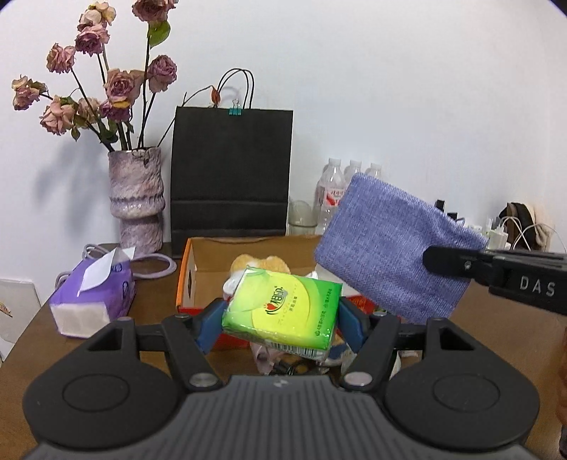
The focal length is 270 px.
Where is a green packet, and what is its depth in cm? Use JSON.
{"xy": [284, 312], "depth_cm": 13.8}
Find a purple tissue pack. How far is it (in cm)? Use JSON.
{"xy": [79, 312], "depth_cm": 26.0}
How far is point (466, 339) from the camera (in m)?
0.070
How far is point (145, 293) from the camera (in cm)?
41.3
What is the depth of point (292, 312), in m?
0.138
